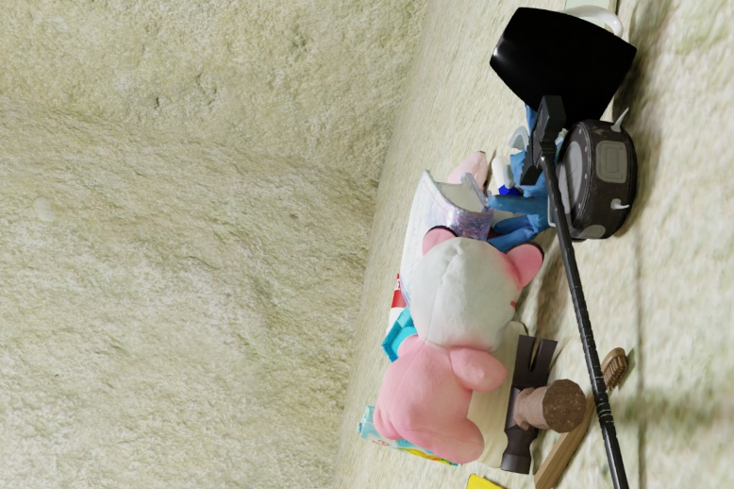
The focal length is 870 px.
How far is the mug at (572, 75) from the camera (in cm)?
71.2
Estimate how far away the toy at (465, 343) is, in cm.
80.3
